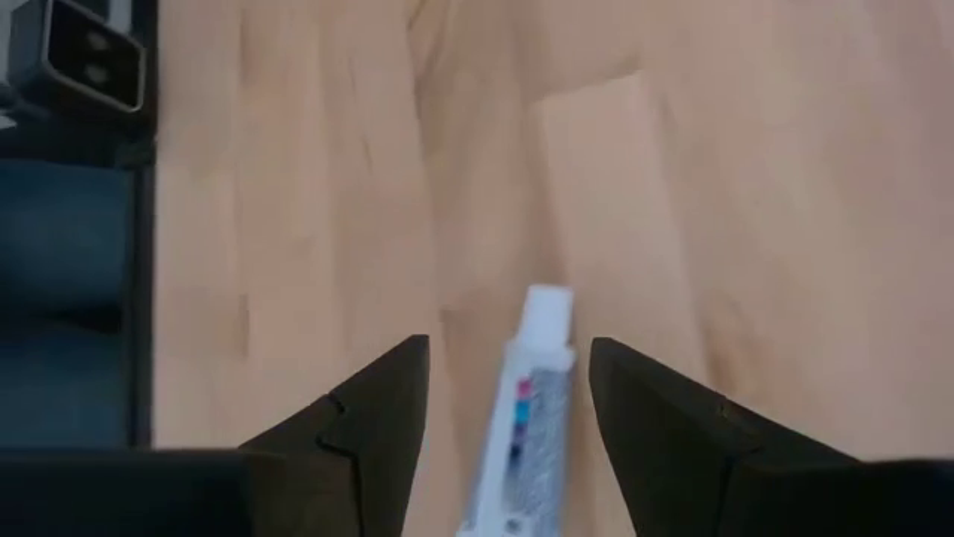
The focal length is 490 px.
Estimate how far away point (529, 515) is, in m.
0.16
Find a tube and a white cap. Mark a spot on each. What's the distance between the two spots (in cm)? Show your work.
Tube: at (515, 504), depth ≈ 16.2 cm
White cap: at (547, 306), depth ≈ 16.4 cm
Offset across the image ≈ 6.7 cm
Depth offset = 16.4 − 16.2 = 0.2 cm
Distance = √(offset across the image² + depth offset²) = √(6.7² + 0.2²) = 6.7 cm
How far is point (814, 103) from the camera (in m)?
0.17
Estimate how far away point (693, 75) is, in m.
0.18
